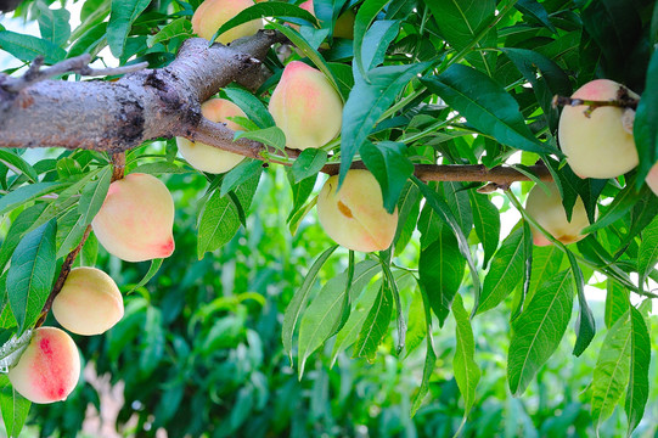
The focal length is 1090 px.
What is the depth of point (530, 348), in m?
1.01
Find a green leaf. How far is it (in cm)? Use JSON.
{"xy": [455, 229], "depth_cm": 89.4}
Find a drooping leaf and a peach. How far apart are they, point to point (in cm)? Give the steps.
Drooping leaf: pixel (485, 107), depth ≈ 78.4 cm
Peach: pixel (597, 134), depth ≈ 74.7 cm
Difference in the image plane ≈ 7.5 cm
Depth difference = 78.4 − 74.7 = 3.7 cm
Distance = √(difference in the image plane² + depth difference²) = √(7.5² + 3.7²) = 8.4 cm
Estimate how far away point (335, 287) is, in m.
1.18
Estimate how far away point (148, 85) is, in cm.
80.6
